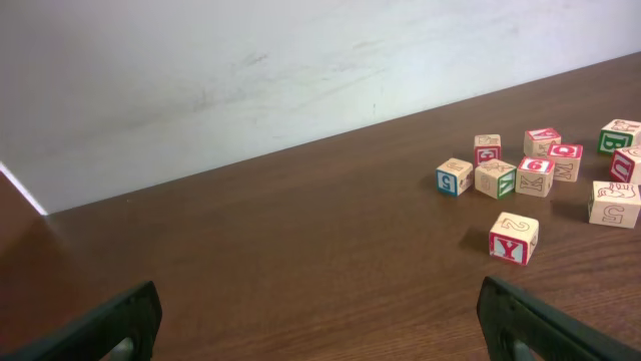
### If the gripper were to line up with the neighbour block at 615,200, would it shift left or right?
Right

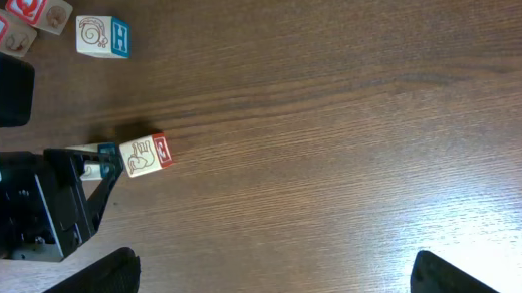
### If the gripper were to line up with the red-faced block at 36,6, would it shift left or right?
Left

